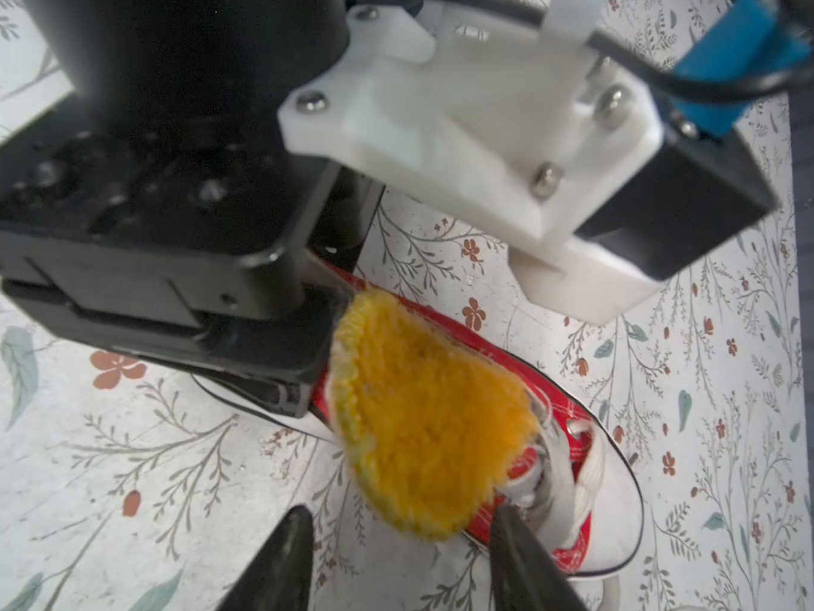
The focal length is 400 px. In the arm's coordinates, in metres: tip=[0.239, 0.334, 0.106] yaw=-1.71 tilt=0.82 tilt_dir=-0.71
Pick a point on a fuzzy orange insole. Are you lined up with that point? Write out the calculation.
Fuzzy orange insole: at (428, 435)
Where the gripper would land, going straight down: (299, 465)
Offset right in the image ≈ -0.002 m
Offset up in the image ≈ 0.022 m
Image right, in the arm's axes = (cos(yaw), sin(yaw)) = (cos(-1.71), sin(-1.71)) = (-0.139, -0.990)
Image up, in the arm's axes = (-sin(yaw), cos(yaw)) = (0.990, -0.139)
Move = offset right · image right + offset up · image up = -0.002 · (-0.139, -0.990) + 0.022 · (0.990, -0.139) = (0.022, -0.001) m
Goal = tip + move = (0.239, 0.334) + (0.022, -0.001) = (0.261, 0.333) m
Distance to move = √(0.022² + (-0.001)²) = 0.022 m
Lined up (within 0.02 m)? 0.022 ≥ 0.02, so no
